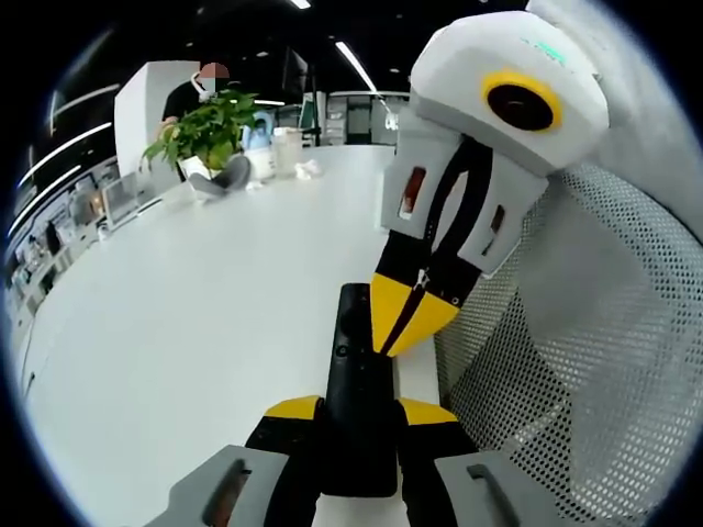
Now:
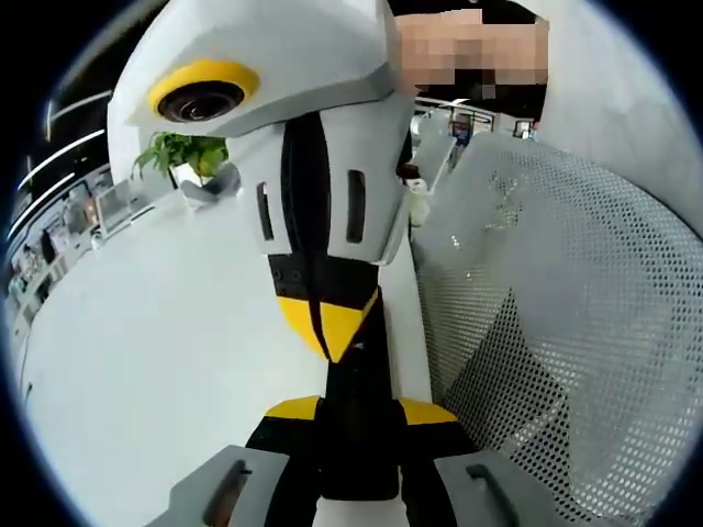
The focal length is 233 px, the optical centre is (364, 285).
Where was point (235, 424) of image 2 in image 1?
[242, 415]
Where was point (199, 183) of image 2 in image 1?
[208, 176]
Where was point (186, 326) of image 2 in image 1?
[194, 317]
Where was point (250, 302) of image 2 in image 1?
[260, 295]
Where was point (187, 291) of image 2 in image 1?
[196, 283]
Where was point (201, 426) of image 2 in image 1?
[208, 417]
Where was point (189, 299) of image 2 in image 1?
[198, 290]
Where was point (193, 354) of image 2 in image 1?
[202, 345]
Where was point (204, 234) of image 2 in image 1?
[213, 227]
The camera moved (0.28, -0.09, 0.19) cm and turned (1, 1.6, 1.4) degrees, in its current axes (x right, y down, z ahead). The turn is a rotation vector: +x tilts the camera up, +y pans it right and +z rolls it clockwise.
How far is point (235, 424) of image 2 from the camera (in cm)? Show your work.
Match in image 1: (242, 415)
Lens distortion: too large to triangulate
Depth ~ 10.7 cm
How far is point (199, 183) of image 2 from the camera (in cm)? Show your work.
Match in image 1: (208, 176)
Lens distortion: too large to triangulate
Depth ~ 46.8 cm
